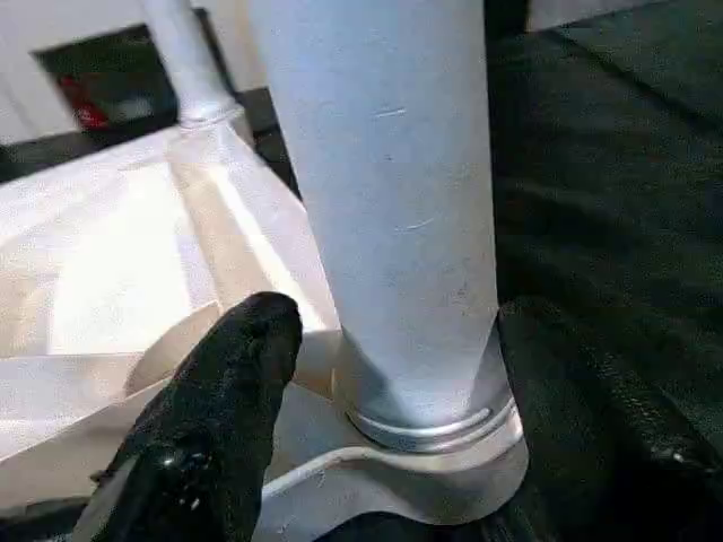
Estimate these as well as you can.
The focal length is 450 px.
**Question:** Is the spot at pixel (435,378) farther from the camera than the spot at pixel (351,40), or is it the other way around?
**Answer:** The spot at pixel (435,378).

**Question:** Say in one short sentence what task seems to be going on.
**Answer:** The gripper seems to be grasping or fitting a leg on what looks like an upturned piece of furniture.

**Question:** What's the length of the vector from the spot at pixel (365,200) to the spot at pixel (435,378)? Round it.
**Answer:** 5 centimetres.

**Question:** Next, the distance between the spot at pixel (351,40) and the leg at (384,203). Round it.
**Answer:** 3 centimetres.

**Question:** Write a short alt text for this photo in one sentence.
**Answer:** A close-up from a gripper camera shows a cylindrical post joined to a pale frame, with another post in the background.

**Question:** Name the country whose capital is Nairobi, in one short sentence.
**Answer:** Nairobi is the capital of Kenya.

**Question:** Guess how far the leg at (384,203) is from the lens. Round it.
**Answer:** 8 centimetres.

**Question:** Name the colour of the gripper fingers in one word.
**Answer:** Black

